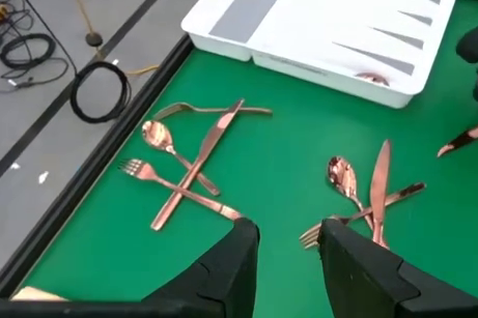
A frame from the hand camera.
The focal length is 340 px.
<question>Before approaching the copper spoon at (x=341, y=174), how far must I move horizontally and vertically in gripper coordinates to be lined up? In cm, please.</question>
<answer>right by 9.4; down by 8.7</answer>
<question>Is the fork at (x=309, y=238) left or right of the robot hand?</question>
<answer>right</answer>
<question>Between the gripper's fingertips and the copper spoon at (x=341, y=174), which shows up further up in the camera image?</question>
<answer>the copper spoon at (x=341, y=174)</answer>
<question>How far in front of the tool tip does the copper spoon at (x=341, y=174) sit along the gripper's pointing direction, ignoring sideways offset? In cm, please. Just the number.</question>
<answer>31.6</answer>
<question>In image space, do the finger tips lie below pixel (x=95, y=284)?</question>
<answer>no</answer>
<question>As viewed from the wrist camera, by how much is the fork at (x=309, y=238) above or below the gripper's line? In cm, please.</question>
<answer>down by 15.3</answer>
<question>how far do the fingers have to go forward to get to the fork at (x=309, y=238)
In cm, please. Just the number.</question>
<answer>26.6</answer>
